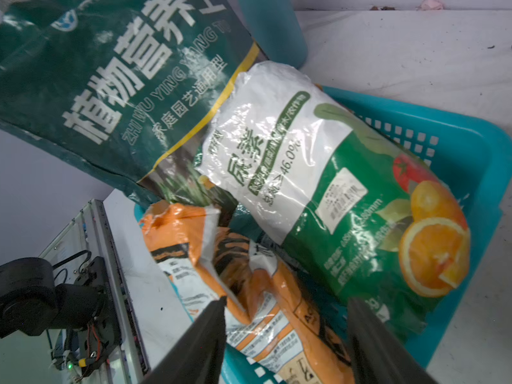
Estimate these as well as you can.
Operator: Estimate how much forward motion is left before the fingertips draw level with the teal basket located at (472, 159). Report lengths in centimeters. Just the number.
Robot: 10.2
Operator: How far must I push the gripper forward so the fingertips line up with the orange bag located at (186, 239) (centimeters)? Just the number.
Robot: 2.9
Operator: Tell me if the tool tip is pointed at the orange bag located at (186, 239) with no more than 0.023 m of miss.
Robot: No.
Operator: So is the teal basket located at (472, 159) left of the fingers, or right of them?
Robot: right
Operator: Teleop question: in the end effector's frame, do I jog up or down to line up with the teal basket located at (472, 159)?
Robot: up
